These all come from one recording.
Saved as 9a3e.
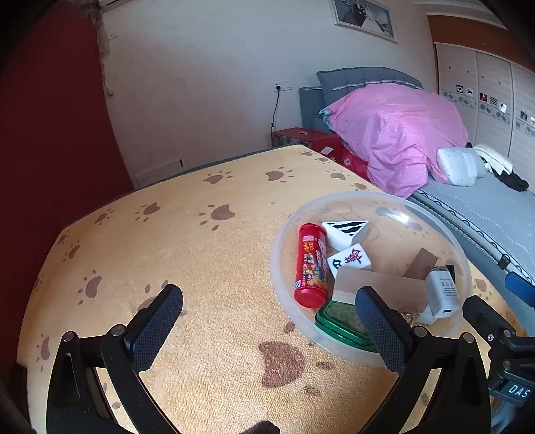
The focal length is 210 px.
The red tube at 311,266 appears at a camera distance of 0.177 m.
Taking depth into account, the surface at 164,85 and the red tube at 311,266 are 1.618 m apart.
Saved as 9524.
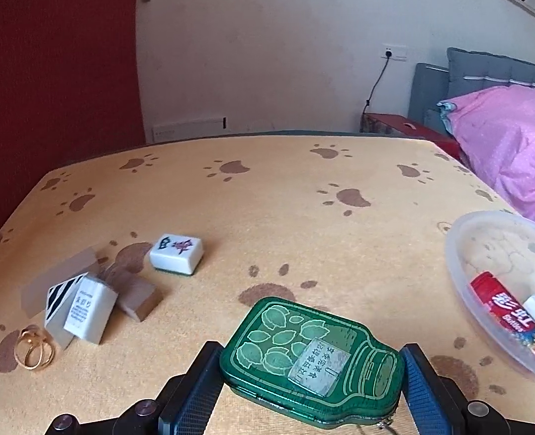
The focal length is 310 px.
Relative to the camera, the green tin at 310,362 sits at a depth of 0.097 m.
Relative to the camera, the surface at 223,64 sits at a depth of 1.450 m.
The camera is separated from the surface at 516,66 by 1.324 m.
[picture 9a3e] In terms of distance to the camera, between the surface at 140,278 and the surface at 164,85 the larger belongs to the surface at 164,85.
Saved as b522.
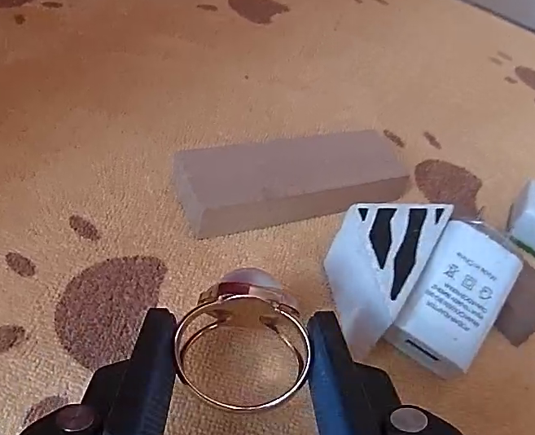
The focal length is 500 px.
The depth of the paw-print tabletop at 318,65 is 0.266 m.
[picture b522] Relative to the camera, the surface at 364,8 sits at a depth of 0.342 m.
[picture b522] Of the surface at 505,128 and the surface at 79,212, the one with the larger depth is the surface at 505,128.
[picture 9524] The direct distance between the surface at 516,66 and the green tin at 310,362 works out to 2.257 m.
